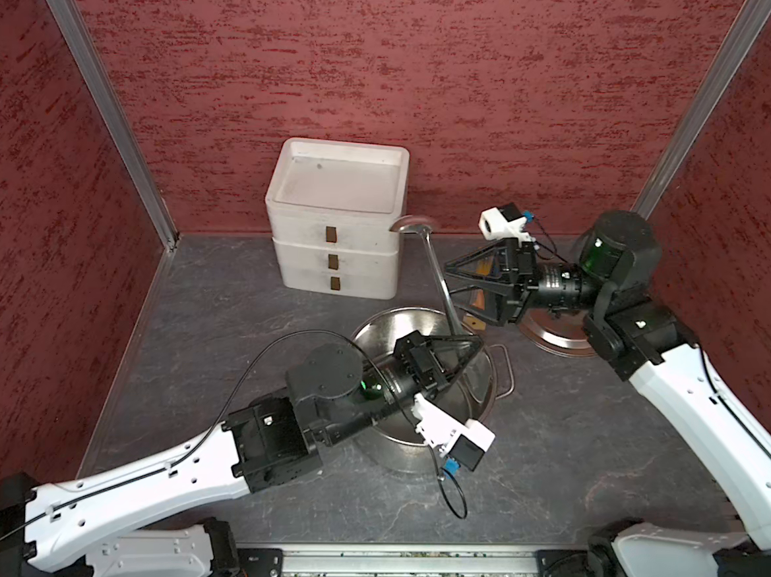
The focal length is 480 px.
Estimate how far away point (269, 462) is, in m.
0.45
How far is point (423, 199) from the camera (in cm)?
118.4
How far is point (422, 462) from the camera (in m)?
0.85
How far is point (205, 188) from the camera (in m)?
1.16
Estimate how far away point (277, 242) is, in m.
1.01
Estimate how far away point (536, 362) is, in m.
1.00
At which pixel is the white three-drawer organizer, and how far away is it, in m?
(334, 209), 0.943 m
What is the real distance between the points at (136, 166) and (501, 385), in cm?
90.8
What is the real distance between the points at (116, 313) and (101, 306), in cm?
6.6
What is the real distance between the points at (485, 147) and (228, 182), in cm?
60.6
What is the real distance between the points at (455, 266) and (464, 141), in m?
0.59
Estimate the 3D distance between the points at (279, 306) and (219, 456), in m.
0.66
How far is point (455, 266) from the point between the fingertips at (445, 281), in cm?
3.7
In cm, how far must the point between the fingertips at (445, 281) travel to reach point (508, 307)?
8.0
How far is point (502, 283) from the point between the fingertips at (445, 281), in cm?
8.0
